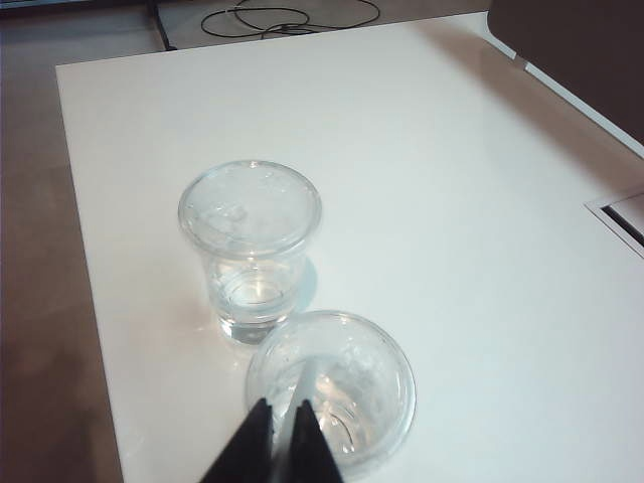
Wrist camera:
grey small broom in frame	no
